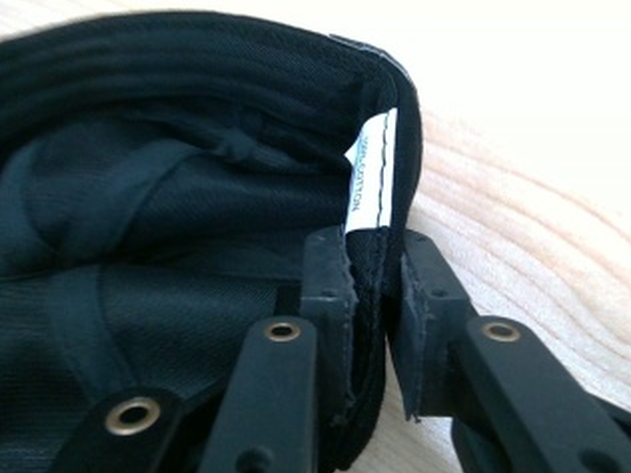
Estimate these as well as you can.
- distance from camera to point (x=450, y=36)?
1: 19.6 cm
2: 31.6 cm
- 1
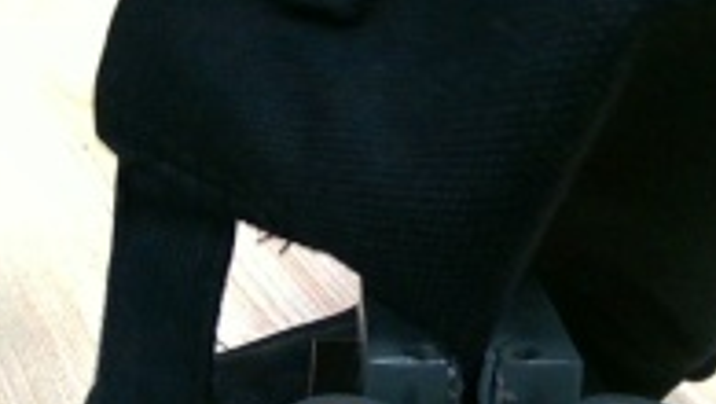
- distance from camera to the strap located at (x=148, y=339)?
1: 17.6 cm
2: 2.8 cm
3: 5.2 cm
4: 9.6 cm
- 4
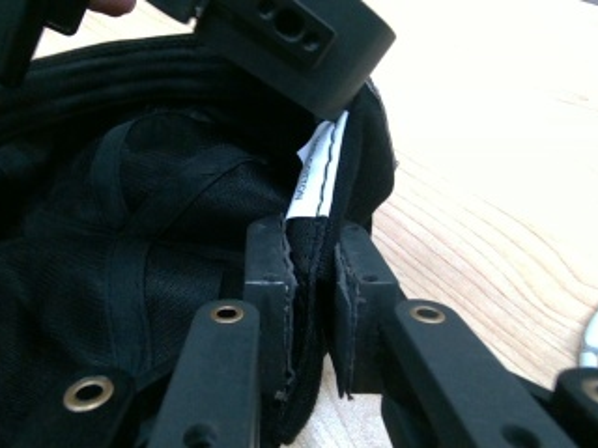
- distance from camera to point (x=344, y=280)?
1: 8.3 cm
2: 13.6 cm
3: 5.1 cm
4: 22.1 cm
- 1
